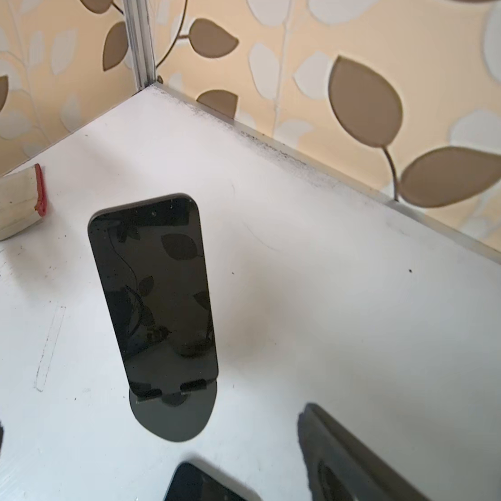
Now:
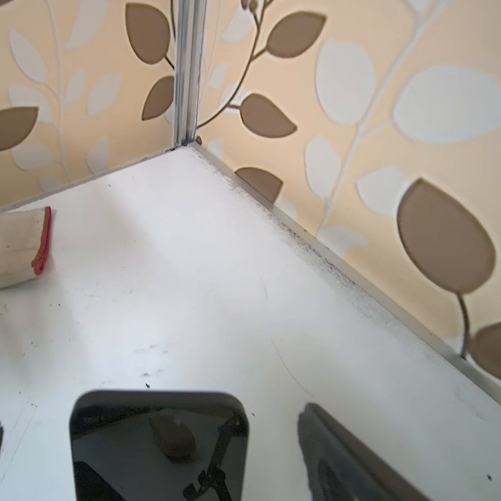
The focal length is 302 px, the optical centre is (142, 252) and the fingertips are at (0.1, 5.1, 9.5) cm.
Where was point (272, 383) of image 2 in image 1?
[245, 250]
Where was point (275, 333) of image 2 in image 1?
[244, 215]
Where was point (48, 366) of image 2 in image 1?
[67, 279]
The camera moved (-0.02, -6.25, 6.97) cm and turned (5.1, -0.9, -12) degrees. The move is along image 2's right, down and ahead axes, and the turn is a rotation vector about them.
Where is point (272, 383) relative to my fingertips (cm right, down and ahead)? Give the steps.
In image 1: (245, 250)
Lens distortion: small, but non-square pixels can throw off triangulation
Depth by eye ~ 29.0 cm
Right of the camera ~ 12.4 cm
Down from the camera ~ 11.7 cm
Offset = (right, down, depth) - fingertips = (12.4, 11.7, 29.0) - (0.1, 5.1, 9.5) = (12.3, 6.6, 19.5) cm
Is that point where the fingertips would close? no
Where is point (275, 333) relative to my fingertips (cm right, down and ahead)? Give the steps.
In image 1: (244, 215)
Lens distortion: small, but non-square pixels can throw off triangulation
Depth by eye ~ 32.2 cm
Right of the camera ~ 14.1 cm
Down from the camera ~ 8.1 cm
Offset = (right, down, depth) - fingertips = (14.1, 8.1, 32.2) - (0.1, 5.1, 9.5) = (14.0, 3.0, 22.7) cm
Is that point where the fingertips would close? no
